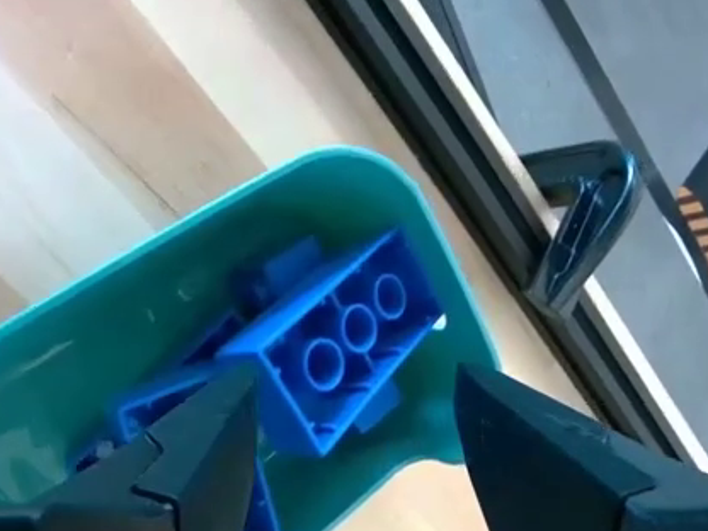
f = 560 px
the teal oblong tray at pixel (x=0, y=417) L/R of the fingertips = Left
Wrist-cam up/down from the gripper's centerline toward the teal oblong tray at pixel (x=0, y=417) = Down
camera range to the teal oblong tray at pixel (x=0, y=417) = 0.165 m
